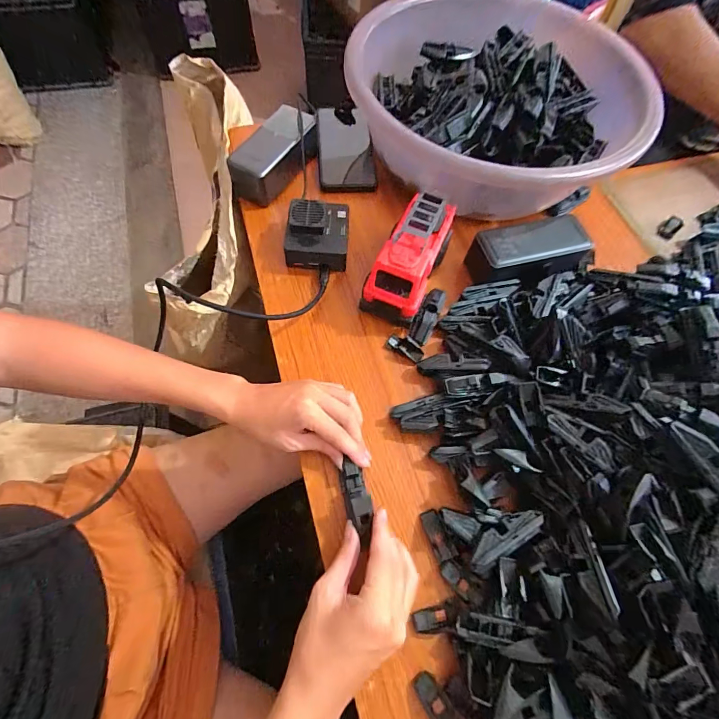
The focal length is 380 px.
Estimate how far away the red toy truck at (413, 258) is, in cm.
40.5
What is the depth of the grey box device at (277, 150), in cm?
47.2
